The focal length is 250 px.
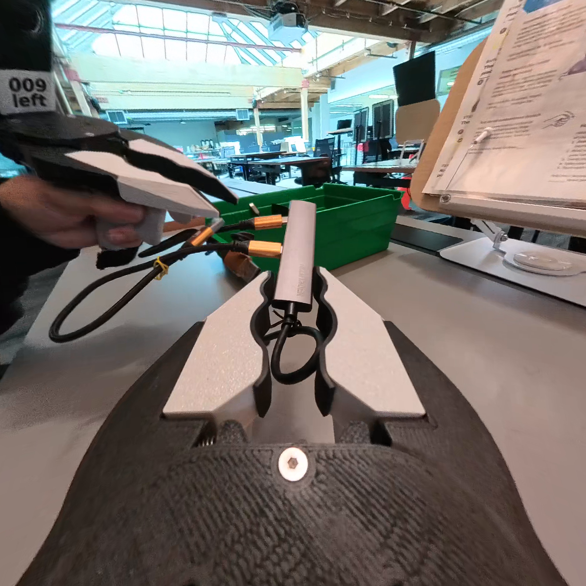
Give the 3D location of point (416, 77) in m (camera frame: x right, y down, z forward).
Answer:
(0.757, -1.319, 1.503)

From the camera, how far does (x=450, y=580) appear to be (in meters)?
0.037

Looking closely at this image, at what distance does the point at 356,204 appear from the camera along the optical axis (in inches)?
14.07

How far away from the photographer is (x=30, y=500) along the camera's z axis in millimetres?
152

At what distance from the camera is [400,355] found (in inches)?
3.11

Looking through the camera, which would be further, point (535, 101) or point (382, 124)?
point (382, 124)

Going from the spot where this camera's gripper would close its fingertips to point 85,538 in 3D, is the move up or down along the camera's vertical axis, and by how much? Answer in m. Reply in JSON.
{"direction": "down", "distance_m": 0.055}

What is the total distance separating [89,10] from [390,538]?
22.273 ft

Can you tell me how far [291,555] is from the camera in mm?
39

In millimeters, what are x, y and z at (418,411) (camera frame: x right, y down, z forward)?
(32, 31, 63)

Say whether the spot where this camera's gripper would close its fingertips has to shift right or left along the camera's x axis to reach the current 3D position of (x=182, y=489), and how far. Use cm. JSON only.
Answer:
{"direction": "left", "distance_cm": 2.1}

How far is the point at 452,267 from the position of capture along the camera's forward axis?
385 mm

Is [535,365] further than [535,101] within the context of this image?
No

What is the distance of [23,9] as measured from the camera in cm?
14.5

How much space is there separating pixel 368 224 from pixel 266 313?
0.342 m

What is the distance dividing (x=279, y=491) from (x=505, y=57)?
497mm

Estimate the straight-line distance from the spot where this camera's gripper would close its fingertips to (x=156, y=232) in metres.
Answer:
0.121

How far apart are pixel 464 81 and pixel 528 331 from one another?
1.128 feet

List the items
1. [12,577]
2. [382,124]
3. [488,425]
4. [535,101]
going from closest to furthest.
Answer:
[12,577], [488,425], [535,101], [382,124]

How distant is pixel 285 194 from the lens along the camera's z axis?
1.705 ft

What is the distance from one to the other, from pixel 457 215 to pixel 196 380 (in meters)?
0.387

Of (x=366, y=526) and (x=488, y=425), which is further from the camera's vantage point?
(x=488, y=425)

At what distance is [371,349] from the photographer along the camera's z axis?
8.1cm

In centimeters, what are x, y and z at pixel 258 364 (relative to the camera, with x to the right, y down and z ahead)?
(-1.0, 2.2, 7.5)

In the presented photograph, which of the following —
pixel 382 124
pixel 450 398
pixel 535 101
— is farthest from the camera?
pixel 382 124

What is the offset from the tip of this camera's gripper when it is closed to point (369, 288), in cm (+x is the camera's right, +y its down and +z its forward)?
(10.8, 0.8, 19.4)

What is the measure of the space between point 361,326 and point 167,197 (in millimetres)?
154
